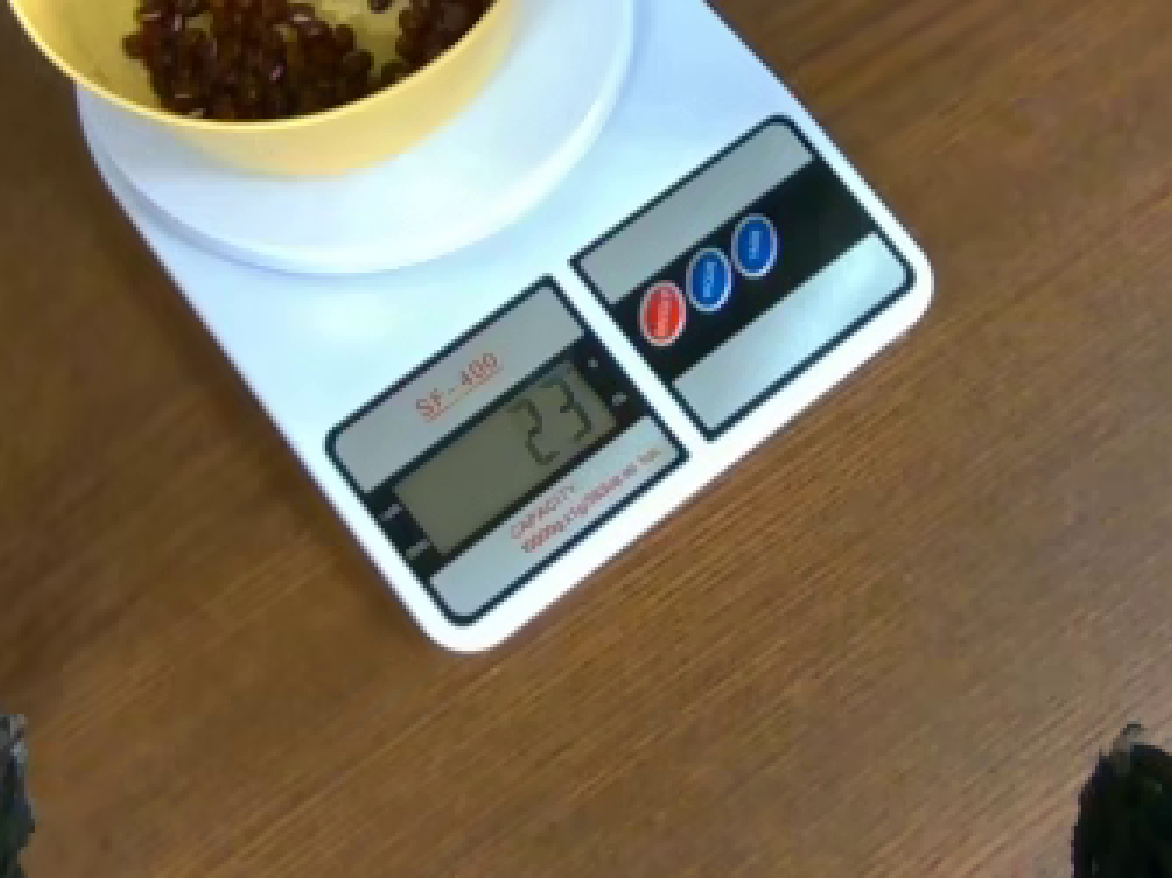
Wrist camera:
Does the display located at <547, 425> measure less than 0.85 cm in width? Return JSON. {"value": false}
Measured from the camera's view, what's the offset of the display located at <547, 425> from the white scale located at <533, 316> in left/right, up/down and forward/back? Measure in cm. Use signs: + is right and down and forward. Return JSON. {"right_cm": 0.3, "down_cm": 2.6, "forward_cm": -0.4}
